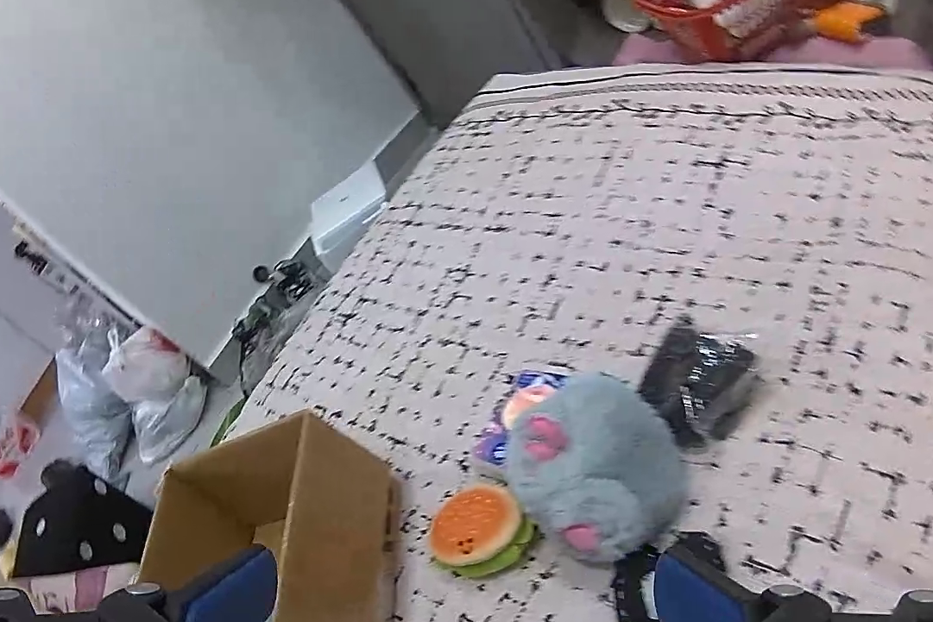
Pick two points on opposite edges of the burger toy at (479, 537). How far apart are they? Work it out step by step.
Physical span ~ 5.2 cm
Opposite edges: (450, 497), (503, 570)
Apparent span = sqrt((503 - 450)**2 + (570 - 497)**2) = 90 px
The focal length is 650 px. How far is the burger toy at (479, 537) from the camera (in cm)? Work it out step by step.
Distance from the camera = focal length * physical span / apparent span = 650 * 5.2 / 90 = 37.6 cm
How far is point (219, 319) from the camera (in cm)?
146.6
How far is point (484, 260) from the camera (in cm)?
51.1
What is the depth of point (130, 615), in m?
0.078
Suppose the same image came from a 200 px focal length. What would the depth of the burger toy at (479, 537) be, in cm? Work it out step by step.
Distance from the camera = focal length * physical span / apparent span = 200 * 5.2 / 90 = 11.6 cm
